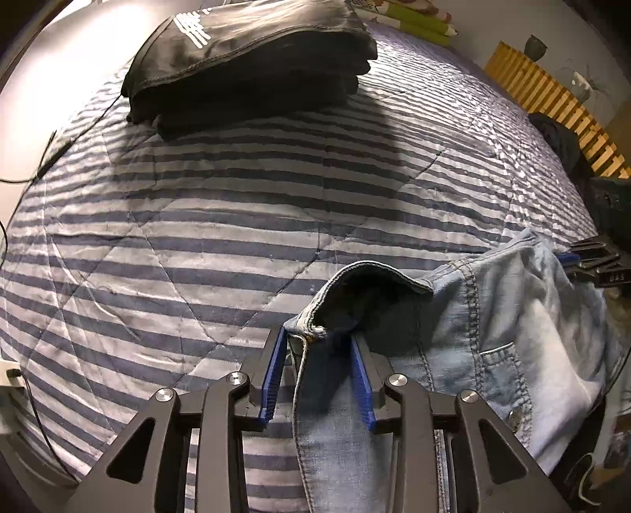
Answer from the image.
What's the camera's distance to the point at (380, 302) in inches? 5.1 inches.
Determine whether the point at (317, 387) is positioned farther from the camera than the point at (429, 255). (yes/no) No.
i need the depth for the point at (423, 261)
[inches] 6.8 inches.
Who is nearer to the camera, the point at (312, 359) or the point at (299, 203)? The point at (312, 359).
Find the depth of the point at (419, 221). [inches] 7.4 inches.
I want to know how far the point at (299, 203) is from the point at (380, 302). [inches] 3.7 inches.
